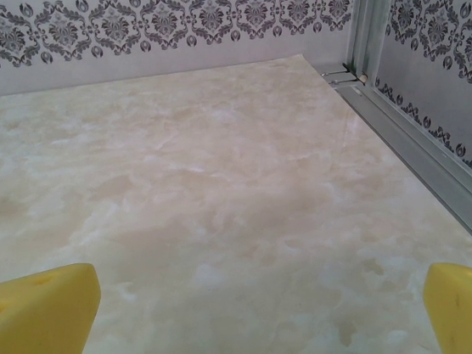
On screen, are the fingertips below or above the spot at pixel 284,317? Above
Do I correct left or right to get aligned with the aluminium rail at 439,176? right
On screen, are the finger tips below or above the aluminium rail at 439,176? Below
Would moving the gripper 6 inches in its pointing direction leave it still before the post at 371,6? Yes
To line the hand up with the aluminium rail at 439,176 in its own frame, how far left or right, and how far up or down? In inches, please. 6.4 to the right; 3.0 down
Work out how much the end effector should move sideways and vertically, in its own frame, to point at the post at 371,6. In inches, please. 5.5 to the right; 2.3 up
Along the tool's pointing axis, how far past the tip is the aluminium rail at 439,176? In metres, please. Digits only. 0.192
